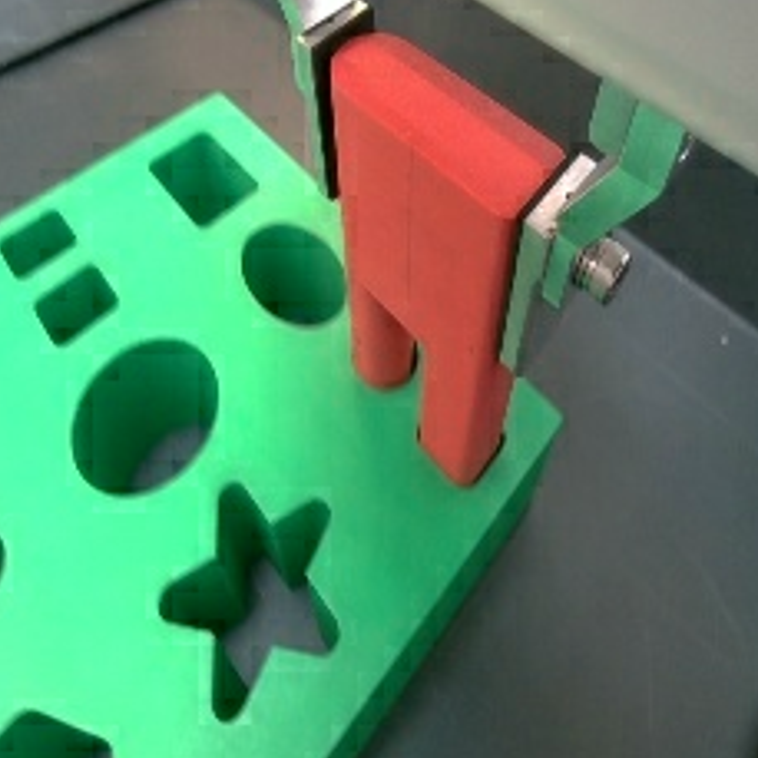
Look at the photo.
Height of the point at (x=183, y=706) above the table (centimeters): 5.0
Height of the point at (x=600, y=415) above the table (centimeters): 0.0
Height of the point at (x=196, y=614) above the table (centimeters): 2.7
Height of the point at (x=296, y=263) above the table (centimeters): 3.1
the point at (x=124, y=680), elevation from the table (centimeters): 5.0
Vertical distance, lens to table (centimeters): 20.9
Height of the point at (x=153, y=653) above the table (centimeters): 4.9
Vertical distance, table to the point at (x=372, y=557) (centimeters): 5.0
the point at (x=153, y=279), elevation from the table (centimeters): 4.9
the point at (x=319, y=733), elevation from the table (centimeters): 5.1
